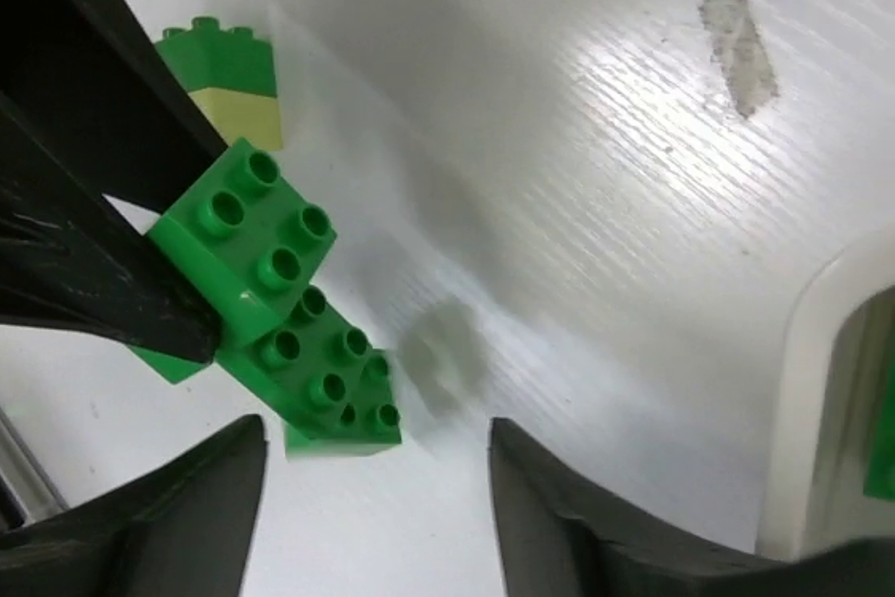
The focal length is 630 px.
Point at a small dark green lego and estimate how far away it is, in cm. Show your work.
Position in the image: (242, 234)
Opposite edges: (188, 189), (297, 301)
Size in the image = √((297 − 188)² + (301 − 189)²) = 156 px
Real size ≈ 3.1 cm
Depth = focal length × real size / size in the image = 630 × 3.1 / 156 = 12.5 cm
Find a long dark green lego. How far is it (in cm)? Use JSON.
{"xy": [206, 56], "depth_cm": 20.4}
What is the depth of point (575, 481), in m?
0.10
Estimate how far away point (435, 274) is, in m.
0.21
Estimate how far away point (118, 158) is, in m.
0.15
